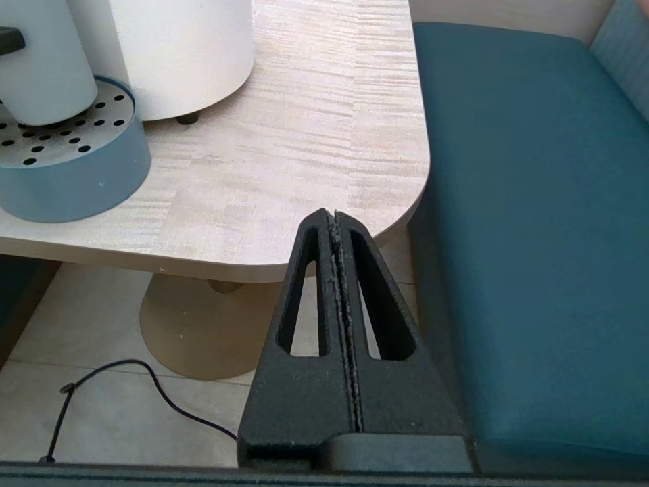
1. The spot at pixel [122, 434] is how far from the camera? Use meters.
0.890 meters
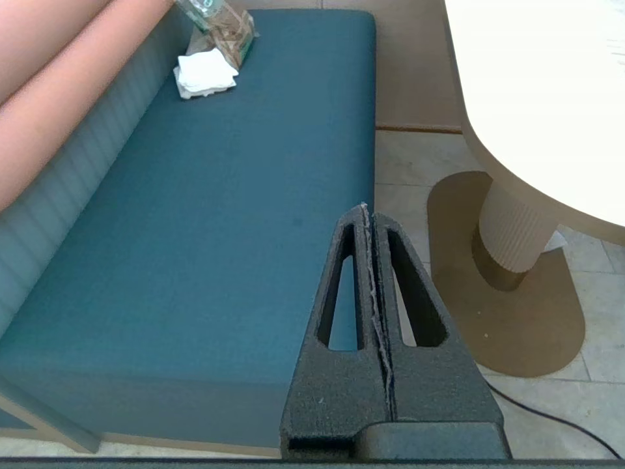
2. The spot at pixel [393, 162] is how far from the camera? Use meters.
1.481 meters
